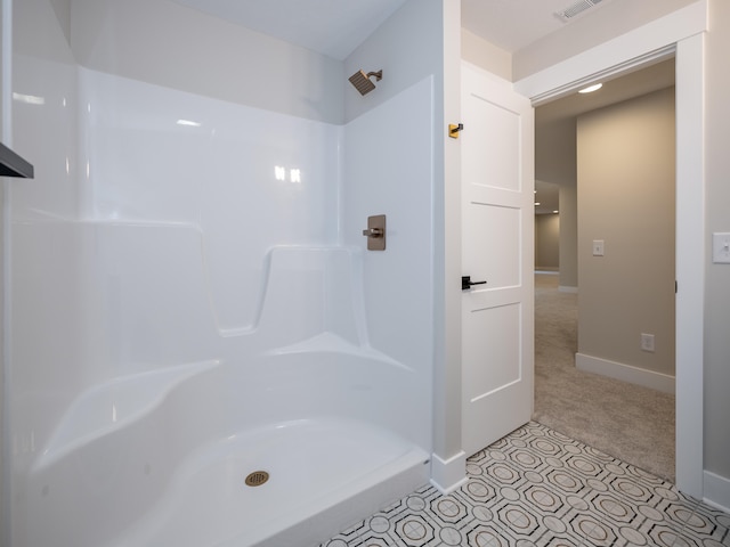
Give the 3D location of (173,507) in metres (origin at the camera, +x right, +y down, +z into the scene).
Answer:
(-0.75, 0.92, 1.30)

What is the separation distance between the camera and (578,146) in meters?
3.14

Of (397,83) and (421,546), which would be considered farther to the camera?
(397,83)

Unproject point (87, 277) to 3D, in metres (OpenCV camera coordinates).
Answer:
(-1.19, 0.02, 1.42)

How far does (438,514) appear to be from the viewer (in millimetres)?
1362

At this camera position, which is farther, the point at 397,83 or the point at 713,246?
the point at 397,83

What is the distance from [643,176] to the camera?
2732mm

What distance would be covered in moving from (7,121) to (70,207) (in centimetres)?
66

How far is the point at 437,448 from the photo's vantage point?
1.54 metres

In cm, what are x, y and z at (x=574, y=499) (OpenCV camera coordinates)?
(90, 97, 143)

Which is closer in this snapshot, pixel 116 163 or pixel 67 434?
pixel 67 434

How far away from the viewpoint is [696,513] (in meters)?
1.34

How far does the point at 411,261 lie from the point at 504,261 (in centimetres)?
61

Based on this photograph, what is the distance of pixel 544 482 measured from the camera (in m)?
1.54

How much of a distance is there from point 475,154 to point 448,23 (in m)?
0.59

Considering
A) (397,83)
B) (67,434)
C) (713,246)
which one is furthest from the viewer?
(397,83)

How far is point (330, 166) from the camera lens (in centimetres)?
217

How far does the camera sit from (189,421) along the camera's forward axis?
62.4 inches

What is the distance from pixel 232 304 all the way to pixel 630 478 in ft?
7.12

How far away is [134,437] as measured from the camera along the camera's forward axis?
119cm

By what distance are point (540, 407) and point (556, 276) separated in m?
10.8

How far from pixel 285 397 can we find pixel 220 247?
93 centimetres

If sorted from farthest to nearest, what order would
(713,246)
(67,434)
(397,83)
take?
1. (397,83)
2. (713,246)
3. (67,434)
